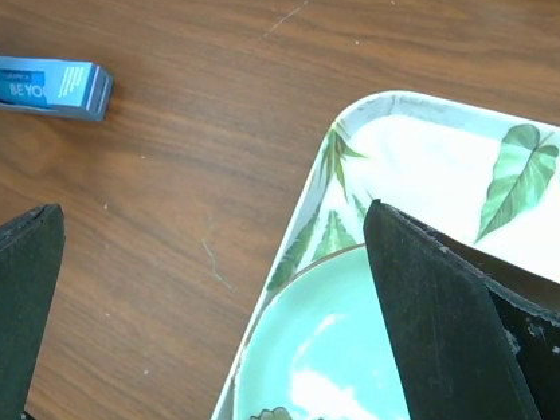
Would pulling the floral tray seen at x=536, y=195 to the right bring it closer to the centre of the photo?
=> no
Hit the floral tray seen at x=536, y=195 sideways toward the nearest side edge of the frame. Which way is that, right or left?
=> right
